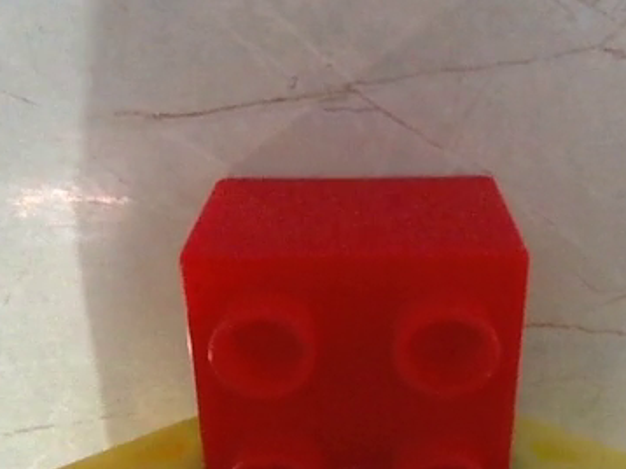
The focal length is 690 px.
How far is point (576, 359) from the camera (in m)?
0.09
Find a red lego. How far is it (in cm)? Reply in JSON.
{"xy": [357, 303], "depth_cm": 6.3}
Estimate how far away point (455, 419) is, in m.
0.07
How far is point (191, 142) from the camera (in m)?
0.08
